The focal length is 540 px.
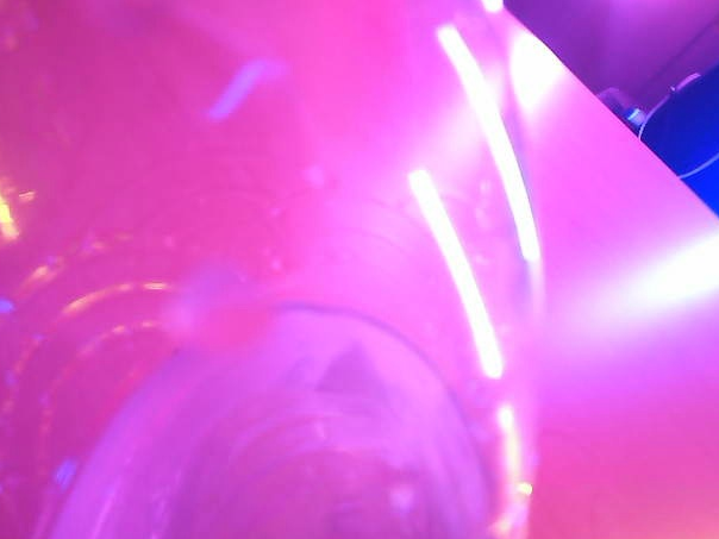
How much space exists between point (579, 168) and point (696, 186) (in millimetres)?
541

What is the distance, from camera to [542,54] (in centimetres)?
59.0

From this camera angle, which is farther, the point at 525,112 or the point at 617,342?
the point at 525,112

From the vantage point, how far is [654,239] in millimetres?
483

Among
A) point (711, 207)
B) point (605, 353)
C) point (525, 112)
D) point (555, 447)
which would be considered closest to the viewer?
point (555, 447)

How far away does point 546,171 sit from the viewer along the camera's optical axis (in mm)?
458

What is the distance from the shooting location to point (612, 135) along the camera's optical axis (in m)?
0.559

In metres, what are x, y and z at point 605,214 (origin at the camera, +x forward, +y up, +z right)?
(0.465, 0.047, 0.212)

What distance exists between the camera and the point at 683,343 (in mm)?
420

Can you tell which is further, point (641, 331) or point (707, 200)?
point (707, 200)

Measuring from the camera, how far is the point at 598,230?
44.7cm

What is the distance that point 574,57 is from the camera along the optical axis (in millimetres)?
1099

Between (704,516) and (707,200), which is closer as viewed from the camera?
(704,516)

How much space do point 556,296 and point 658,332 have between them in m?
0.103

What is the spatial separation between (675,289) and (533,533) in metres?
0.283

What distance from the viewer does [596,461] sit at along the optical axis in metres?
0.313

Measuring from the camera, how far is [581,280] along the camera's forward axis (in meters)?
0.399

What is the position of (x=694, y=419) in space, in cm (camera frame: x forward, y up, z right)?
(37.7, -10.5, 23.4)

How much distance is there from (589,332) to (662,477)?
97 millimetres

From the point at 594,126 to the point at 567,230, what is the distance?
7.37 inches

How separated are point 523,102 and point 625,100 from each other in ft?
2.049

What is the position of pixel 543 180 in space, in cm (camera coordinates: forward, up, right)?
(44.8, 7.4, 15.3)

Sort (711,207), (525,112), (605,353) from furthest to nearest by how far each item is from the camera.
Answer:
(711,207)
(525,112)
(605,353)
